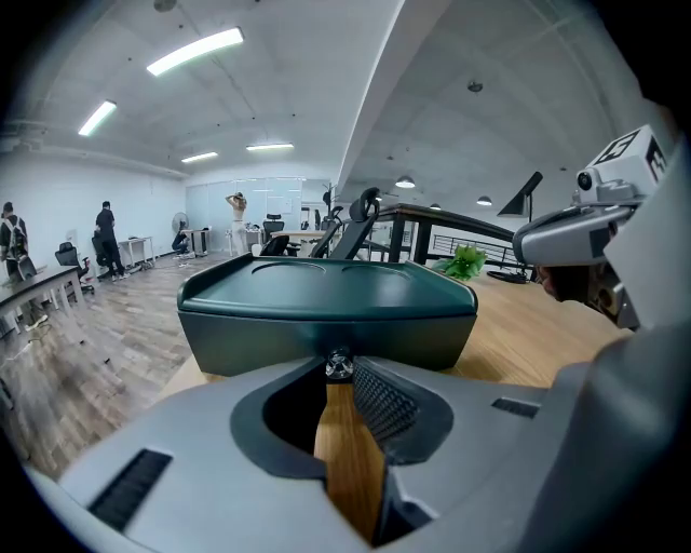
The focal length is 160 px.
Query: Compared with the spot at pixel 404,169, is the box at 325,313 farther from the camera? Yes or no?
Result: No.
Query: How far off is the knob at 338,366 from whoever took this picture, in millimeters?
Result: 107
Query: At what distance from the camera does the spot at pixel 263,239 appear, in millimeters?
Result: 3951
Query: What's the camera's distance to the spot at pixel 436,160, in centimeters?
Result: 408
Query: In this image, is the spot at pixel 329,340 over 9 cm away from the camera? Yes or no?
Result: Yes.
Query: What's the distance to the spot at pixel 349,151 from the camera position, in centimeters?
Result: 236
